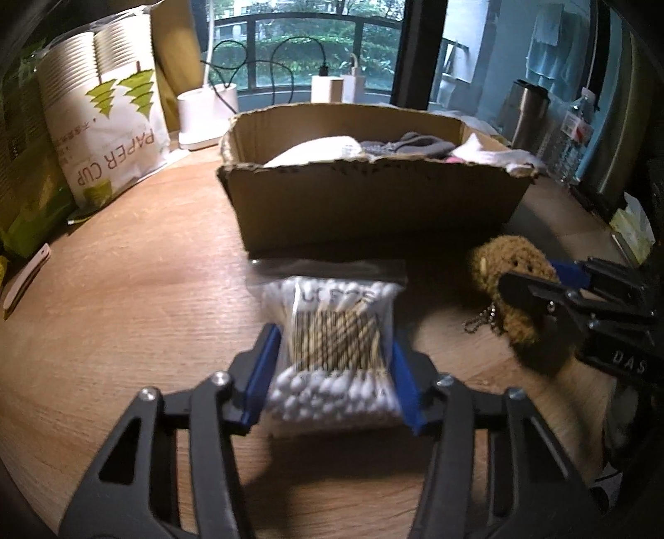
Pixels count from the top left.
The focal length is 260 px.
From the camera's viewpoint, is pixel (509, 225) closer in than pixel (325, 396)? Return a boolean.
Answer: false
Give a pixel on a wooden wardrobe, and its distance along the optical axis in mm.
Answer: not found
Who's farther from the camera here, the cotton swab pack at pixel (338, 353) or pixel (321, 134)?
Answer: pixel (321, 134)
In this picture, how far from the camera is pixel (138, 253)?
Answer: 159 mm
